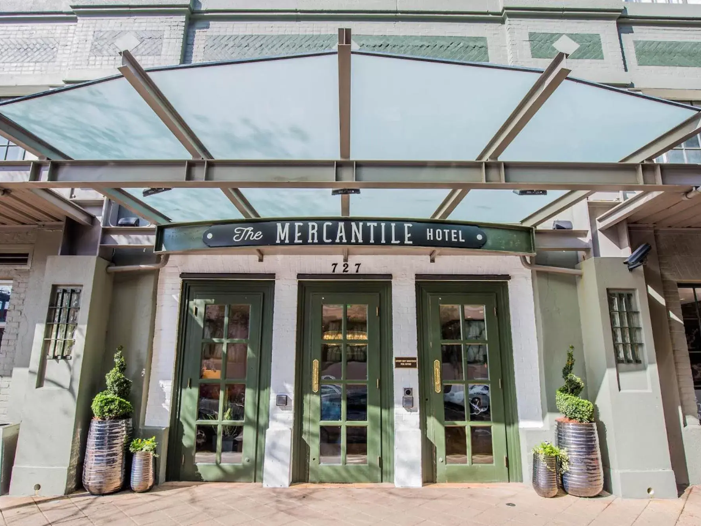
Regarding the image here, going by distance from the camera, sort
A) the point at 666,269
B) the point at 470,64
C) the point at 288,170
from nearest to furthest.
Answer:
1. the point at 470,64
2. the point at 288,170
3. the point at 666,269

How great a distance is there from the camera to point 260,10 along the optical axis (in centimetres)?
685

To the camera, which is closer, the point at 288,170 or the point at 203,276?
the point at 288,170

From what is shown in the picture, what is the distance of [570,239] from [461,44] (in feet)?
11.5

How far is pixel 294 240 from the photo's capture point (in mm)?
3730

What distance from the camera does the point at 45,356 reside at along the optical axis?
198 inches

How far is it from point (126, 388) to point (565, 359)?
17.0 ft

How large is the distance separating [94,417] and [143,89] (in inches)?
150

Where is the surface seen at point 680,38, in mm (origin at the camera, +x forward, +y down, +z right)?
(6791, -3436, 5044)

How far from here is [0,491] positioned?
4649 mm

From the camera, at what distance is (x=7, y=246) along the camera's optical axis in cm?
549

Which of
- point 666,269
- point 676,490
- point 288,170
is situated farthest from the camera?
point 666,269

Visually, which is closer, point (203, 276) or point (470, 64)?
point (470, 64)

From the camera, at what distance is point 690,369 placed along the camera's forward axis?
17.5 feet

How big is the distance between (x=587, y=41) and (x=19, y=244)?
27.9 feet

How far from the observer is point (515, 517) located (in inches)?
165

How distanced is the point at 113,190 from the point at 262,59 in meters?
2.28

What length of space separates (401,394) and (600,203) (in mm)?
3373

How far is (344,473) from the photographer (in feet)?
17.2

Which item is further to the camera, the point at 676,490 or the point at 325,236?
the point at 676,490

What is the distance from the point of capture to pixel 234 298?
18.7 ft

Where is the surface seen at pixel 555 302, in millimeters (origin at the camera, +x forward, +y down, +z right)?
(5456, 486, 2525)

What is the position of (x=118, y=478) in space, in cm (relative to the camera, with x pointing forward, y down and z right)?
(479, 236, -253)
